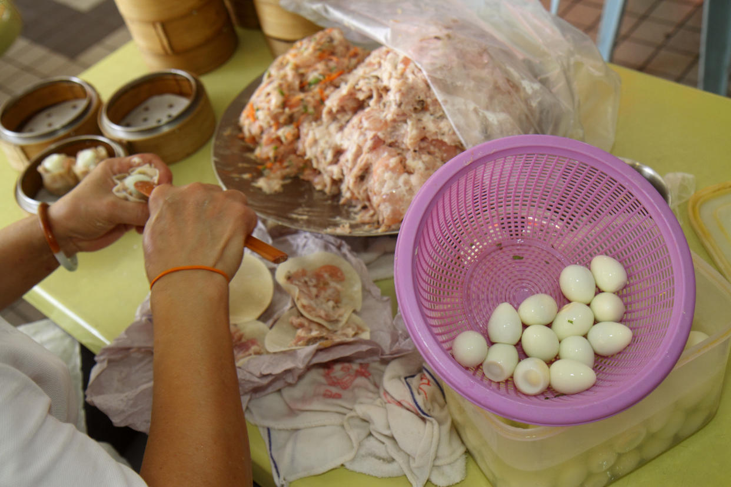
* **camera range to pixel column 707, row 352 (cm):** 56.3
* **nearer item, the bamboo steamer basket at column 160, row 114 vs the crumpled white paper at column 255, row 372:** crumpled white paper
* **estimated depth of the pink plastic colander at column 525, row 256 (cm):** 66.6
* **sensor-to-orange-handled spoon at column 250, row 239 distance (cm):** 66.2
